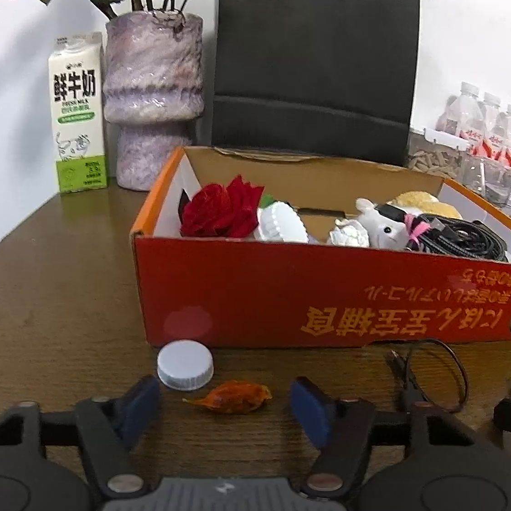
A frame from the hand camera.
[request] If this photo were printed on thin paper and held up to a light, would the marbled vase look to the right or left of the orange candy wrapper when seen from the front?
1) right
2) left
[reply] 2)
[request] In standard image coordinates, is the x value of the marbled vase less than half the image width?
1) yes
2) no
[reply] 1)
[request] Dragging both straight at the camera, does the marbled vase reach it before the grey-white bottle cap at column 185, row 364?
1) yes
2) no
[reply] 2)
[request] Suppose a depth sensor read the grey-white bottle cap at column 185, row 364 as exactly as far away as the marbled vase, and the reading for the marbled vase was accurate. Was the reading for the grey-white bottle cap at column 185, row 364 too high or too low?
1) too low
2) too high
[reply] 2)
